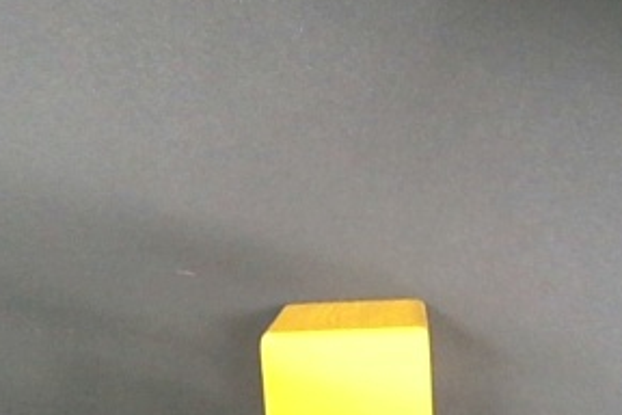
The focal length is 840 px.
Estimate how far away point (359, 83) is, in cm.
28.6
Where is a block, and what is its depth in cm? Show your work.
Location: (348, 398)
Edge pixels: (264, 402), (432, 394)
Size in pixels = √((432 − 264)² + (402 − 394)²) = 168 px
Actual size ≈ 4.9 cm
Distance from the camera = focal length × actual size ÷ size in pixels = 840 × 4.9 ÷ 168 = 24.5 cm
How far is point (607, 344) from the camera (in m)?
0.292
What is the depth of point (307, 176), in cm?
29.1
